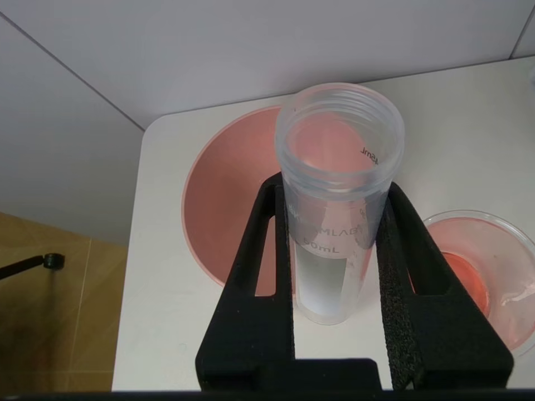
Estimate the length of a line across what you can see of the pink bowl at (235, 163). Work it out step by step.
True span ≈ 12.8 cm
Opposite edges: (193, 255), (265, 108)
Apparent span = √((265 - 193)² + (255 - 108)²) = 164 px
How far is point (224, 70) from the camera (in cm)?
33.9
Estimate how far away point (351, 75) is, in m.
0.356
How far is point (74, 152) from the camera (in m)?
0.466
